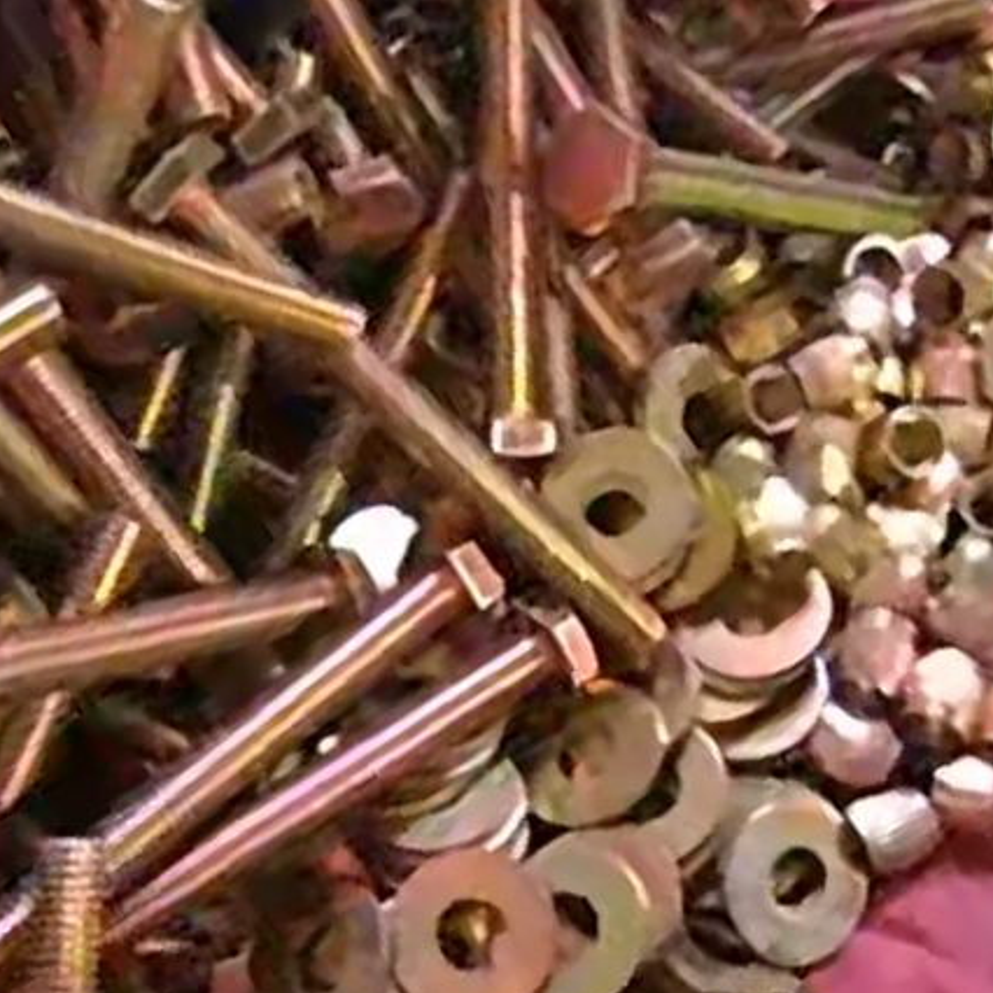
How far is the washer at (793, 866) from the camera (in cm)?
26.8
